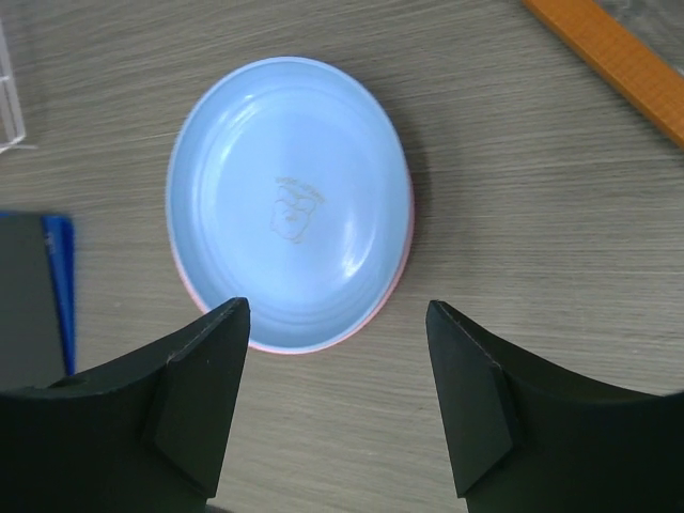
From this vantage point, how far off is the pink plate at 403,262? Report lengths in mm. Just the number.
257
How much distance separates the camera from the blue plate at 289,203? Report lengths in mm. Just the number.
305
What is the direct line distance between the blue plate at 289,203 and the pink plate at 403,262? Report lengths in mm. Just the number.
99
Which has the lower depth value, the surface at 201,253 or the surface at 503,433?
surface at 503,433
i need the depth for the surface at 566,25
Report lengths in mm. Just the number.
224
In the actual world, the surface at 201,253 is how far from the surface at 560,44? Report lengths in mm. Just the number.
285
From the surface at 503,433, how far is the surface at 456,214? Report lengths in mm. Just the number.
211
